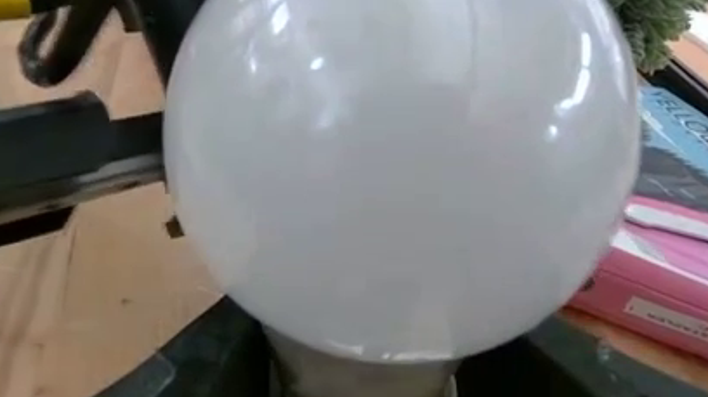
The lightbulb at 399,129 has a depth from the camera of 56 millimeters.
Along the camera's viewing axis, point 420,328 is 62 millimeters out.
Relative to the camera, point 125,174 sits at a depth of 125 millimeters.
From the lens, point 321,307 is about 62 millimeters away.
The distance from the lightbulb at 399,129 to point 80,252 is 188 millimeters.
The camera depth at point 226,236 is 63 millimeters.
Comparing how far point 80,252 and point 677,345 are from the camera, the nearer is point 80,252.
